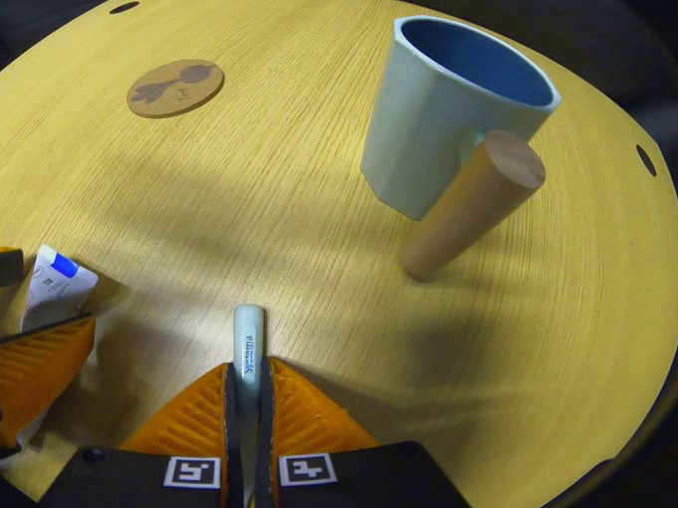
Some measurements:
In this image, the depth of the toothbrush at (248, 340) is roughly 5.7 inches.
In this image, the depth of the cup at (446, 111) is roughly 4.3 inches.
In this image, the depth of the point at (390, 395) is roughly 6.2 inches.
In this image, the depth of the point at (405, 48) is roughly 4.0 inches.
In this image, the depth of the point at (365, 294) is roughly 6.8 inches.
